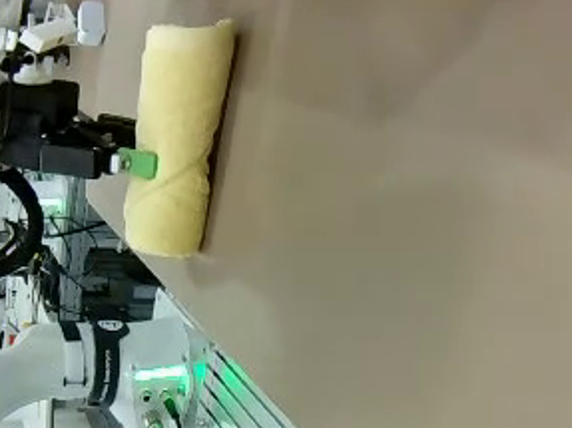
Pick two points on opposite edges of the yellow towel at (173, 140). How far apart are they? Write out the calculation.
True size ≈ 20.8 cm
Edge pixels: (155, 253), (192, 29)
Apparent size = √((192 − 155)² + (253 − 29)²) = 227 px
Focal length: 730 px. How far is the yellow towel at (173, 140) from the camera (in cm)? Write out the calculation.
Distance from the camera = focal length × true size ÷ apparent size = 730 × 20.8 ÷ 227 = 66.9 cm
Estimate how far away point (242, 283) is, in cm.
60.6
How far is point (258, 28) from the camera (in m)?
0.600
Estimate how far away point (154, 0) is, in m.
0.873
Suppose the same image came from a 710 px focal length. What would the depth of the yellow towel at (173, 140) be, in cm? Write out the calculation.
Distance from the camera = focal length × true size ÷ apparent size = 710 × 20.8 ÷ 227 = 65.1 cm
